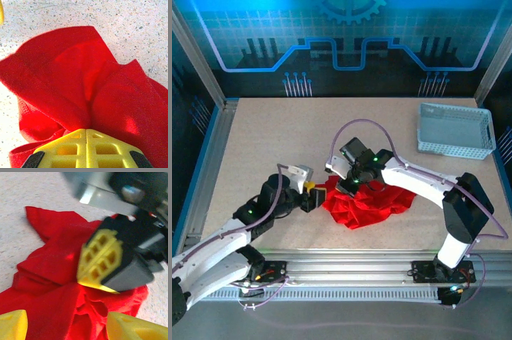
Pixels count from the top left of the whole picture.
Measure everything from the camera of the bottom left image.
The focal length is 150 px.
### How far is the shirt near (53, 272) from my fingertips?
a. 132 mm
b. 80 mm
b. 80 mm

